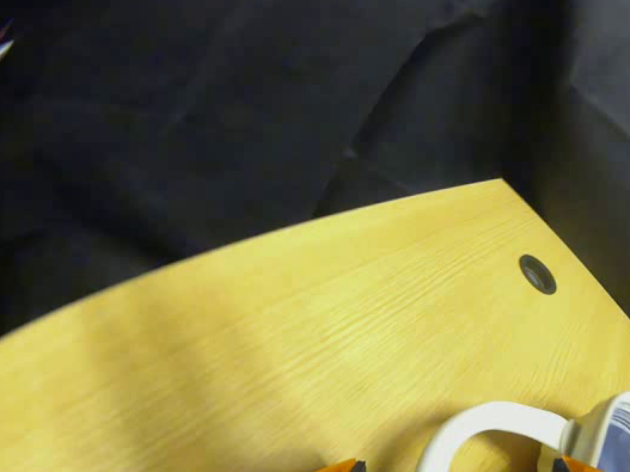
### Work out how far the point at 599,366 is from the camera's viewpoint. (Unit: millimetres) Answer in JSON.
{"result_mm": 276}

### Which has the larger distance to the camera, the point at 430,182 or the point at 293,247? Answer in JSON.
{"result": "point at 430,182"}

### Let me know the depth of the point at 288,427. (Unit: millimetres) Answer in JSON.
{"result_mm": 167}

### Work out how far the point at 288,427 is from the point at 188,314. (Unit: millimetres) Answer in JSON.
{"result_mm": 85}

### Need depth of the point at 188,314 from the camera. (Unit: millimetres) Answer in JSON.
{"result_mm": 201}

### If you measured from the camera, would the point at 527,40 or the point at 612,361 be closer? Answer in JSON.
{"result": "point at 612,361"}

